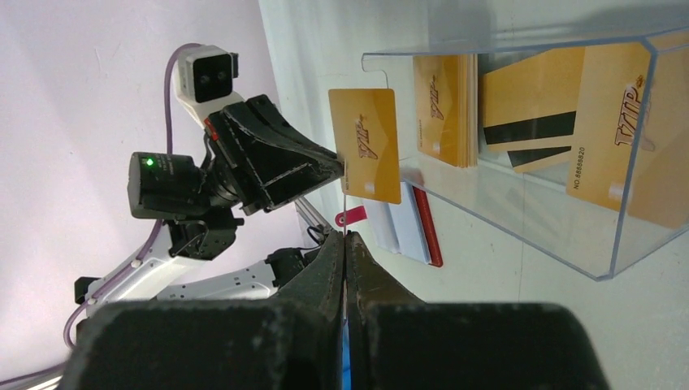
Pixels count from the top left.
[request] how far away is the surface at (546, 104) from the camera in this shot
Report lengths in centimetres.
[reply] 20.1 centimetres
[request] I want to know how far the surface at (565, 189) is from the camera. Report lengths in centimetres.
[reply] 20.5 centimetres
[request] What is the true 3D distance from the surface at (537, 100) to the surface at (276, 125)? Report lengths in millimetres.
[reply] 205 millimetres
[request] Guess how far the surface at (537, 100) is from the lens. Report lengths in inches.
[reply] 8.1 inches
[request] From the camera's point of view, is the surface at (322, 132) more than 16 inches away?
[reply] yes
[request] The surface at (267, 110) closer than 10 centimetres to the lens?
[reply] no
